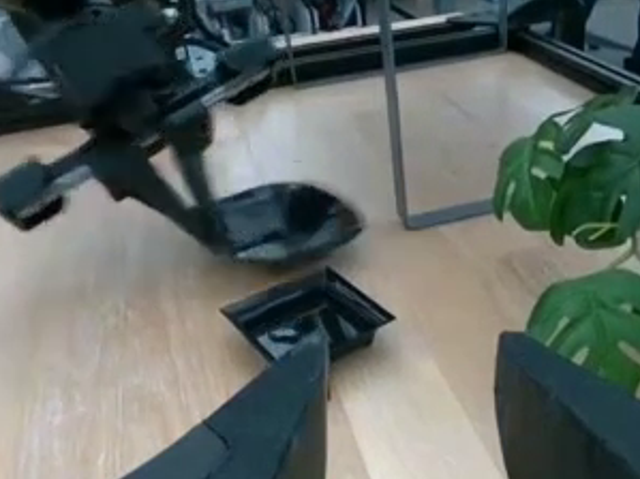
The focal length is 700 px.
(1) How far back from the lens is point (22,272) (inches)?
Solution: Point (22,272) lies at roughly 16.6 inches from the camera.
(2) Find the depth of point (551,148). Give it in inches.
Solution: The distance from the camera to point (551,148) is 11.7 inches.
(3) What's the camera depth reading for point (557,103) (inches)?
Solution: The image puts point (557,103) at a depth of 22.7 inches.
(4) Measure point (557,103) to point (437,330), straight line. Give it in inches.
Solution: The distance separating point (557,103) and point (437,330) is roughly 12.8 inches.
(5) From point (638,456), how far is point (22,272) (inches)?
Solution: The estimated distance from point (22,272) to point (638,456) is 16.3 inches.
